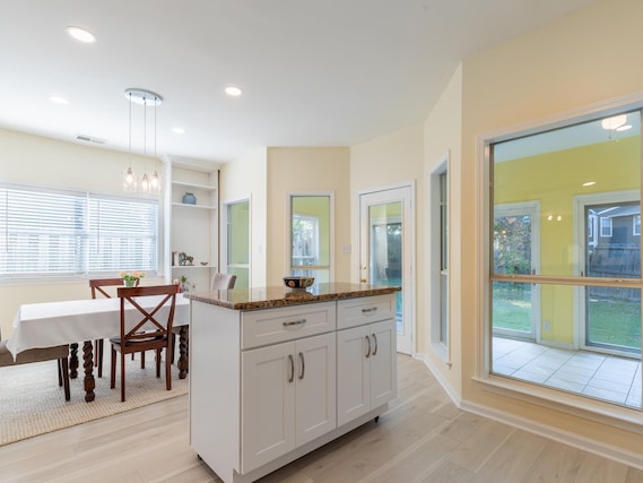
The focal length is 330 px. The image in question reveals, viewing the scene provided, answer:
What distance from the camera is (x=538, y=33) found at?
7.56 ft

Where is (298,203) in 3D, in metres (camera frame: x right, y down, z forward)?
(-0.33, -0.58, 5.03)

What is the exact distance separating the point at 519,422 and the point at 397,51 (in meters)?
2.91

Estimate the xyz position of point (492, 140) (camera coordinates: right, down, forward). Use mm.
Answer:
(1344, -790, 2581)

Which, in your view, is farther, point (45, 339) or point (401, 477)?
point (45, 339)

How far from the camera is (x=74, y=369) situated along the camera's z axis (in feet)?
10.7

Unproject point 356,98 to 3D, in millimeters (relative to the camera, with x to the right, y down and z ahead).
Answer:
(368, -1471, 3448)

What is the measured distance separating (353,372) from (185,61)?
274cm

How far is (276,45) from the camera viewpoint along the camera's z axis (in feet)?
8.40

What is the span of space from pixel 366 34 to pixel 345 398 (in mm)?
2531

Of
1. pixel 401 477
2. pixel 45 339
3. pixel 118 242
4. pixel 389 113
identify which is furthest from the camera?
pixel 118 242

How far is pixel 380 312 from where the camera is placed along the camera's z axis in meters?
2.43

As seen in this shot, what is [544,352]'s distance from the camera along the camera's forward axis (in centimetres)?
258

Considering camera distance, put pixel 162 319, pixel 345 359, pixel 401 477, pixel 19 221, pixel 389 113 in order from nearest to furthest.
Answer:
pixel 401 477
pixel 345 359
pixel 162 319
pixel 389 113
pixel 19 221

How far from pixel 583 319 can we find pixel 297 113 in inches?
130

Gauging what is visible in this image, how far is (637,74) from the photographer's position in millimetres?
1914

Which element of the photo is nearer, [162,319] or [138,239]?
[162,319]

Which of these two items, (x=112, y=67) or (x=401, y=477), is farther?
(x=112, y=67)

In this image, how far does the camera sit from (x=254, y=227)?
5210 mm

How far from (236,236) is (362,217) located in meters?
2.37

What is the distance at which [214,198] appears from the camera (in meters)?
6.13

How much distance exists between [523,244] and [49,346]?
377cm

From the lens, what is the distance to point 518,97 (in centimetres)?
241
